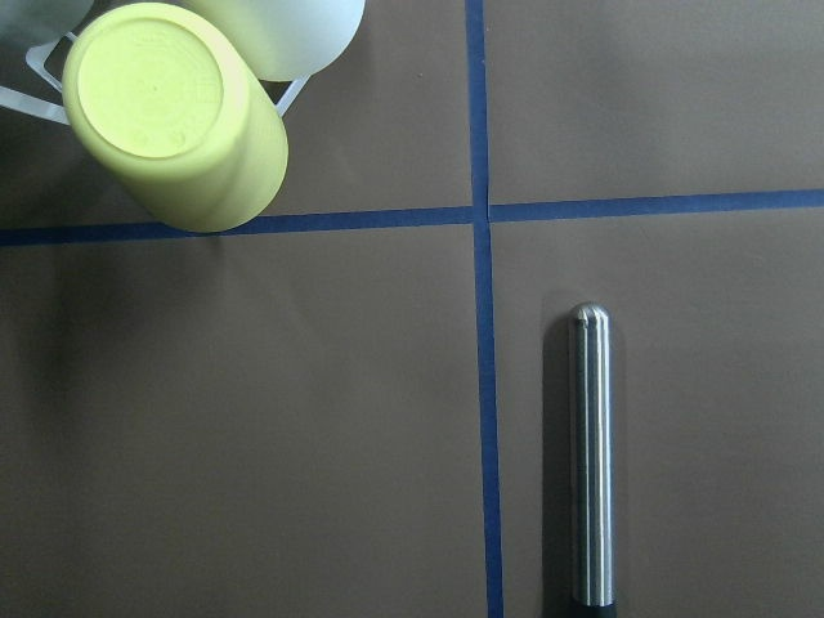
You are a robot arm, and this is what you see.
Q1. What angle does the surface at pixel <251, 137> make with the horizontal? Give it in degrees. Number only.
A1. 89

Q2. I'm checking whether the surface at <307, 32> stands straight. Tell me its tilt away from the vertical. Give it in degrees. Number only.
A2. 10

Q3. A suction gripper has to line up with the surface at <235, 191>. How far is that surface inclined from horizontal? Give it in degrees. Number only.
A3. 86

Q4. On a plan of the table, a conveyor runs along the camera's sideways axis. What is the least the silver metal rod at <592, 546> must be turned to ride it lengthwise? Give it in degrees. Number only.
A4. 88

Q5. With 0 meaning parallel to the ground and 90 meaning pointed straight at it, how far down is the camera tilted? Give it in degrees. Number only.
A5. 84

